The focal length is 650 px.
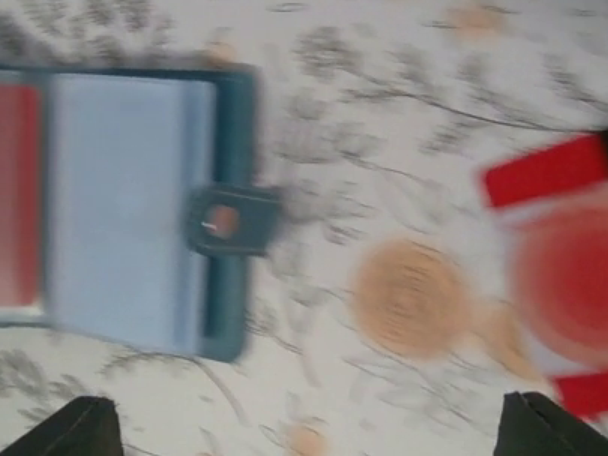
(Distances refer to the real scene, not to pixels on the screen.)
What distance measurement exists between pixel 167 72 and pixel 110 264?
72 millimetres

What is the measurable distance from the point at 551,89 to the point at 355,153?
0.211ft

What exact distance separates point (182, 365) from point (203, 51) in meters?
0.117

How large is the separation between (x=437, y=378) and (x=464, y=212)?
0.185ft

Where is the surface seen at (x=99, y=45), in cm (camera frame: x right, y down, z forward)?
(-7.7, -6.9, 24.0)

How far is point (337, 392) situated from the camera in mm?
228

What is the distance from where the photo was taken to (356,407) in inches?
8.92

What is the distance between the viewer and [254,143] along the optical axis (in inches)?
8.87

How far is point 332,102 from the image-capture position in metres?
0.215

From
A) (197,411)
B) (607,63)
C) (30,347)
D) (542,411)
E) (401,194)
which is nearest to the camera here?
(542,411)

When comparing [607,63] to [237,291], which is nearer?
[607,63]

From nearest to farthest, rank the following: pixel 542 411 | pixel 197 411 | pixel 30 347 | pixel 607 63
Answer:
pixel 542 411
pixel 607 63
pixel 197 411
pixel 30 347

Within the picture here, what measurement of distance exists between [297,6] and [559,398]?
0.153 metres

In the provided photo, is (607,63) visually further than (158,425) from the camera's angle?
No

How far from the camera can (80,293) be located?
0.242m

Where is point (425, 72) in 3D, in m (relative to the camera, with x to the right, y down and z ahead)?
(0.039, -0.050, 0.204)

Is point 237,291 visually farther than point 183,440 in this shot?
No

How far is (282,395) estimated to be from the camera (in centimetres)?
23.5

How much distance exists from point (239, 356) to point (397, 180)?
86mm

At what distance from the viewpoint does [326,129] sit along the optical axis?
0.217 metres

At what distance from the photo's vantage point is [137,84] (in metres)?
0.222

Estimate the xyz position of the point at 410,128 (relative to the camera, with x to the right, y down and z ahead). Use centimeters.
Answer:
(3.4, -3.2, 20.8)

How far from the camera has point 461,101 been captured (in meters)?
0.202
